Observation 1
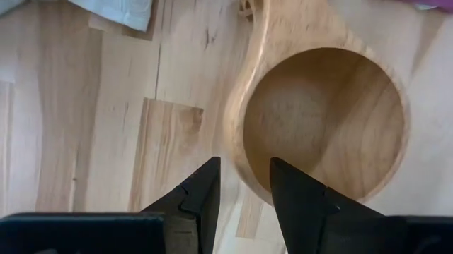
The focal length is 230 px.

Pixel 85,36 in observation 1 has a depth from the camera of 153 millimetres.
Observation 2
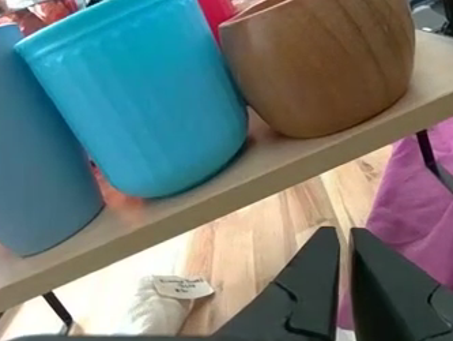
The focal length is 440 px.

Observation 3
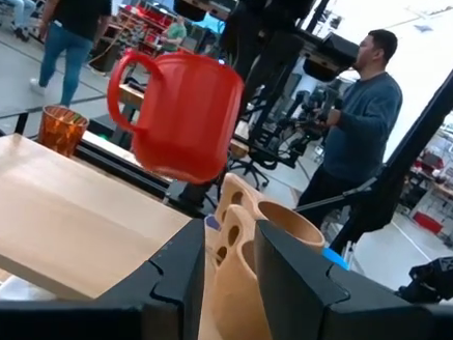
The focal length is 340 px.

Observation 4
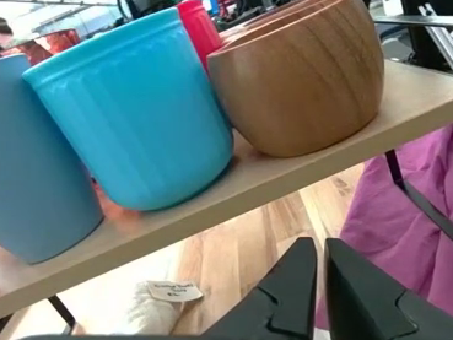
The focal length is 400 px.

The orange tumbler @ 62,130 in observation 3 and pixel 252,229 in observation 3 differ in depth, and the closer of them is pixel 252,229 in observation 3.
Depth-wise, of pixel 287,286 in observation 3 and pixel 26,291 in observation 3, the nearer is pixel 287,286 in observation 3.
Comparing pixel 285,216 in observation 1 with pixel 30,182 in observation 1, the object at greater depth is pixel 30,182 in observation 1.
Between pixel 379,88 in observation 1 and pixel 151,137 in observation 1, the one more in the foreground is pixel 379,88 in observation 1.
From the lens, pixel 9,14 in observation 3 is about 5212 millimetres away.
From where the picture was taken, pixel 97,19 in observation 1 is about 152 millimetres away.
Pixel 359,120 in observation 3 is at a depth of 1861 millimetres.
